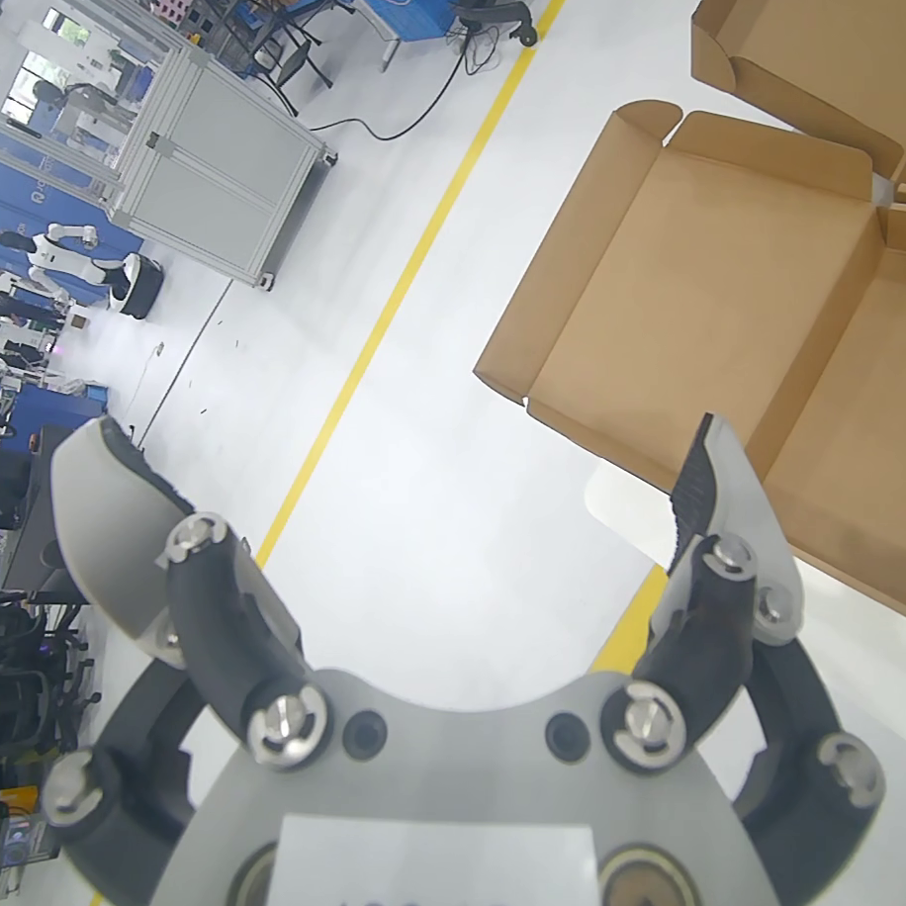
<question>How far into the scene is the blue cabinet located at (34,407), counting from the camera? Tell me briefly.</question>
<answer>Estimated at 3.289 m.</answer>
